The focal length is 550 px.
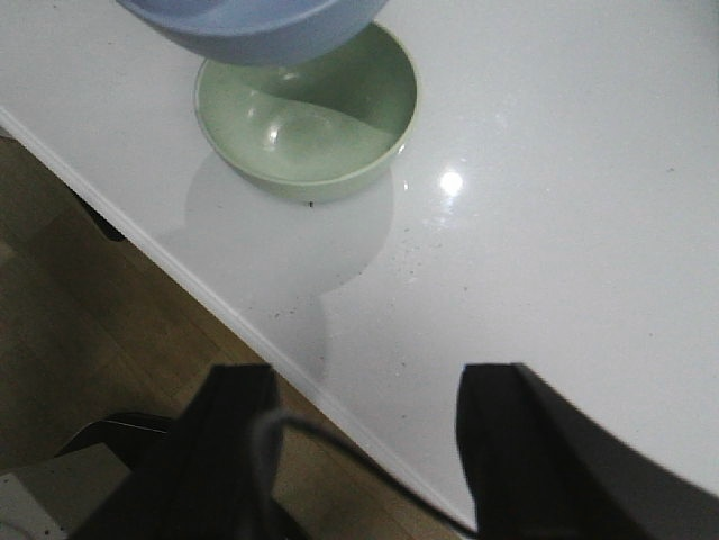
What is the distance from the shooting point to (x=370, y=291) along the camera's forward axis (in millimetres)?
337

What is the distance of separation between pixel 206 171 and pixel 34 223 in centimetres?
93.6

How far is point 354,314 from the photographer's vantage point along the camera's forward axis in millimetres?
332

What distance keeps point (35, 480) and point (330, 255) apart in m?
0.566

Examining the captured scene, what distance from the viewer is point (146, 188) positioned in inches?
14.41

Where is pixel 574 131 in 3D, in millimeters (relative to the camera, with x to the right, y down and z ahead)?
(152, -88, 388)

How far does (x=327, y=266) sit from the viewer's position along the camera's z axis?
1.128ft

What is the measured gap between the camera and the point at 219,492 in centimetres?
7.5

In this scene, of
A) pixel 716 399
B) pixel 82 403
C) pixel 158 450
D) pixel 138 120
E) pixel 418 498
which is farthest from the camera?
pixel 82 403

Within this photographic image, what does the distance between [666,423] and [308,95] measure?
0.295 metres

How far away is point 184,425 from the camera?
0.087 meters

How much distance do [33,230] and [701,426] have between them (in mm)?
1180

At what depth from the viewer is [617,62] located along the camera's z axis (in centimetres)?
41.4

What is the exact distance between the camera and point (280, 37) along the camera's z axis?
214mm

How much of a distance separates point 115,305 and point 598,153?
3.072 ft

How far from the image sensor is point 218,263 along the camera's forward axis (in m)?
0.344

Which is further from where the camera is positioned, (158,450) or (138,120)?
(138,120)

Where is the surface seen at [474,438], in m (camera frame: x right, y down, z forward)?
(0.021, 0.031, 0.096)

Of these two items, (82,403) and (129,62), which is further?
(82,403)

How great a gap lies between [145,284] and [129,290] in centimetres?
3.1

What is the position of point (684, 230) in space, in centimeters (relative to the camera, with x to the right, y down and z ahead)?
(21.0, -1.7, 35.6)

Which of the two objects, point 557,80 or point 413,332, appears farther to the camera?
point 557,80

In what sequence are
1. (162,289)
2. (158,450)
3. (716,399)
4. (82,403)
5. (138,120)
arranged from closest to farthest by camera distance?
(158,450)
(716,399)
(138,120)
(82,403)
(162,289)
